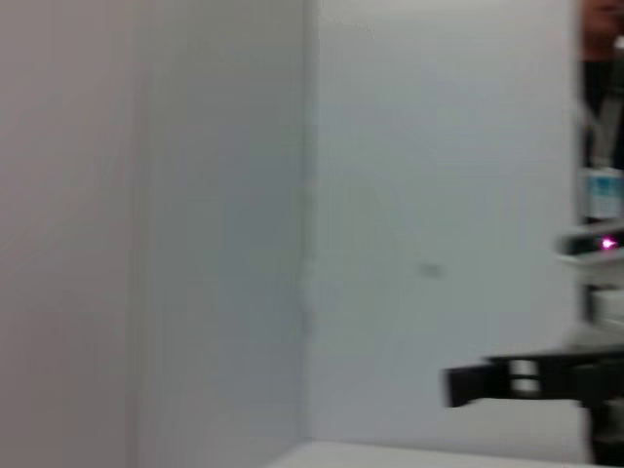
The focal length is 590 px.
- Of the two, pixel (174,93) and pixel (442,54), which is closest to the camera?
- pixel (174,93)
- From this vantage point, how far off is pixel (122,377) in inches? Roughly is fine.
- 24 in
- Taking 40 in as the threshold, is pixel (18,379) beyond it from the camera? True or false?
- false
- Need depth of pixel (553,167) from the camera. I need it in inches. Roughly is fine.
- 33 in
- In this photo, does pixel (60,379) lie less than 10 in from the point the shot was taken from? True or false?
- false
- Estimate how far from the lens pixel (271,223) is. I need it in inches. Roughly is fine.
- 36 in
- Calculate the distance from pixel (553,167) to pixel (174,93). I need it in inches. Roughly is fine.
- 21 in
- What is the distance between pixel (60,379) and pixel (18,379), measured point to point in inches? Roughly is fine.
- 2 in
